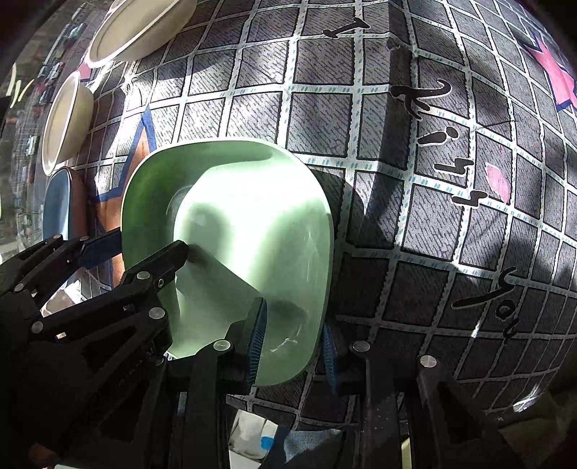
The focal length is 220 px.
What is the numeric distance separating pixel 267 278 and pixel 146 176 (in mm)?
104

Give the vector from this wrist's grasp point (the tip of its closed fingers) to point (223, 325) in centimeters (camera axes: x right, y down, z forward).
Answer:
(-4.5, 1.6, 0.5)

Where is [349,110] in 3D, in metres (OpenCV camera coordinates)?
(0.032, -0.075, 0.104)

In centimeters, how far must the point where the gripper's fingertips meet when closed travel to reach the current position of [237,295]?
3.5

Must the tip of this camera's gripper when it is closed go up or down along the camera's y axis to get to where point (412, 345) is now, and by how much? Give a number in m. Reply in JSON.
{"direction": "down", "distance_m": 0.033}

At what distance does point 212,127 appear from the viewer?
0.125 meters

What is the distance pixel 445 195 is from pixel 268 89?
12.4 cm

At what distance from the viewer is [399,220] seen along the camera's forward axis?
4.54 inches

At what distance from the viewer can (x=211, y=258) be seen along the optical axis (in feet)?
0.443

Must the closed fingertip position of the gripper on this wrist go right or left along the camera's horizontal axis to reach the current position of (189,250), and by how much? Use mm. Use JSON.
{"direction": "left", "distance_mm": 69}

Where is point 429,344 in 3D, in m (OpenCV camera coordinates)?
(0.099, 0.071, 0.125)

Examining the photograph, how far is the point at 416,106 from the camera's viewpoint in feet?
0.319

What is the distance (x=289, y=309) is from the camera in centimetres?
12.3

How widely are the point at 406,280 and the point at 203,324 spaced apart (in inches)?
5.35

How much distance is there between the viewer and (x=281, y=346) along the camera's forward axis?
124 millimetres

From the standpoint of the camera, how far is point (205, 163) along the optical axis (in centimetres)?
11.9

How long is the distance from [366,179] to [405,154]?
29mm

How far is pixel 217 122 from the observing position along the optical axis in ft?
0.403

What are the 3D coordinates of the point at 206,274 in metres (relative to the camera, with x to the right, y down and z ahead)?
(-0.055, 0.018, 0.137)

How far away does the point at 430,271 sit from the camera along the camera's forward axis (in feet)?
0.382

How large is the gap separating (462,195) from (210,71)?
188mm

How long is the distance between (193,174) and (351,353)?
0.430 ft
